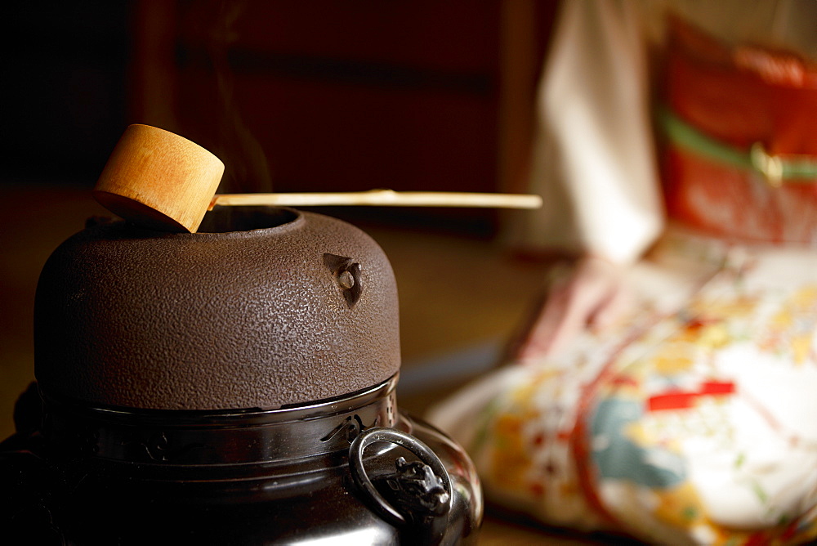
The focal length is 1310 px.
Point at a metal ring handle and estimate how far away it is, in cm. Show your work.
Pixel: (399, 441)
Edge pixels: (349, 450), (450, 489)
Span in the image = sqrt((450 - 349)^2 + (489 - 450)^2) = 108 px
Real span: about 6.1 cm
Depth = focal length * real span / span in the image = 1310 * 6.1 / 108 = 74.0 cm
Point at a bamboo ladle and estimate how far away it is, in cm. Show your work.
Pixel: (197, 173)
Edge pixels: (102, 176), (537, 206)
Span in the image = sqrt((537 - 102)^2 + (206 - 176)^2) = 436 px
Real span: about 25.2 cm
Depth = focal length * real span / span in the image = 1310 * 25.2 / 436 = 75.7 cm
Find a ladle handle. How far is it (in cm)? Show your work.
Pixel: (381, 199)
Edge pixels: (212, 199), (541, 199)
Span in the image = 541 - 212 = 329 px
Real span: about 20.9 cm
Depth = focal length * real span / span in the image = 1310 * 20.9 / 329 = 83.2 cm
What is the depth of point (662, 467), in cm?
111.1
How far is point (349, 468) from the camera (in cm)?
74.9
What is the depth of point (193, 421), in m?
0.722
